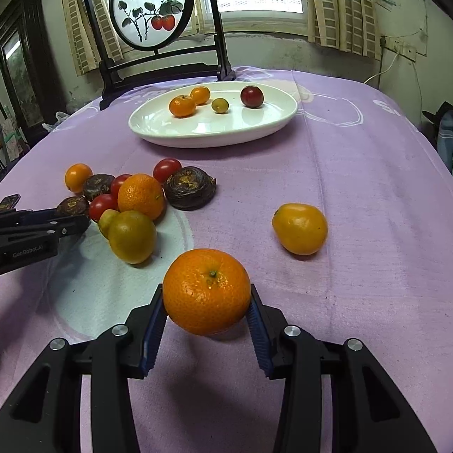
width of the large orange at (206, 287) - 4.2 centimetres
